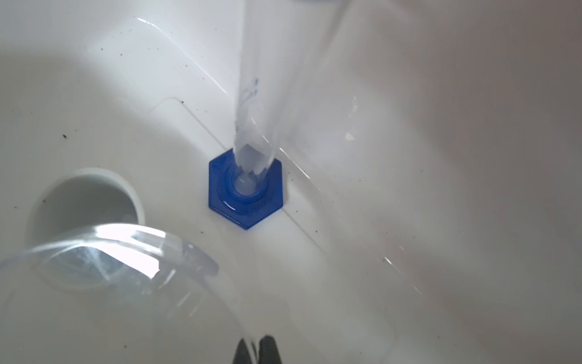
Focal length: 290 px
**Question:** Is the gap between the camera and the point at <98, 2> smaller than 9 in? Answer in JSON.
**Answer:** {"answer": true}

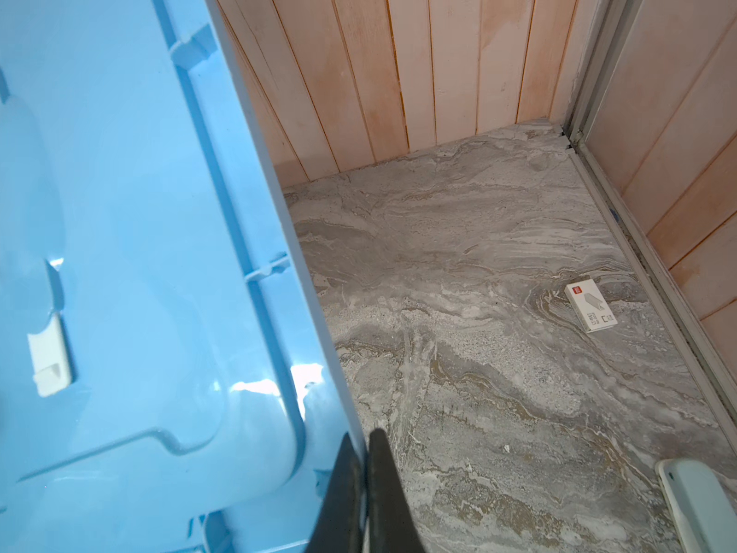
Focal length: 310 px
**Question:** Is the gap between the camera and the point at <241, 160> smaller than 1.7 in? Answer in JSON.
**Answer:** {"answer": false}

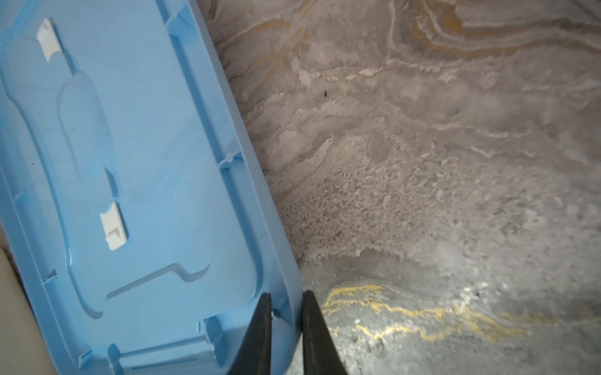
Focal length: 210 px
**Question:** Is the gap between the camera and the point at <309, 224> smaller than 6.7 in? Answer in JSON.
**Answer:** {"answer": true}

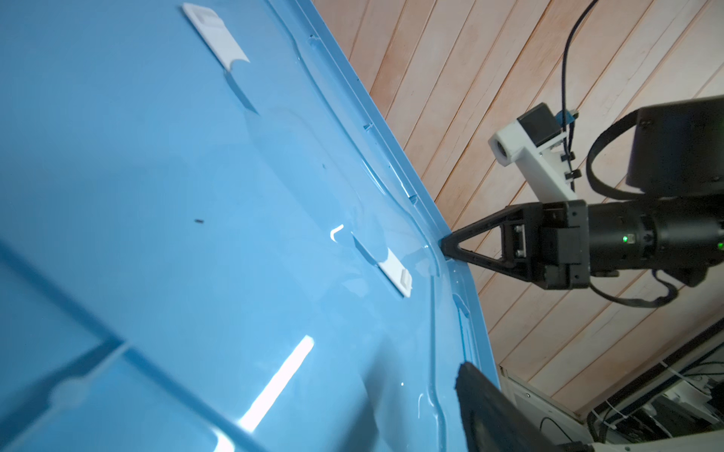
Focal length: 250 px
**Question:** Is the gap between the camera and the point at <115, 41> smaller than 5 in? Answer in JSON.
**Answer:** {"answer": true}

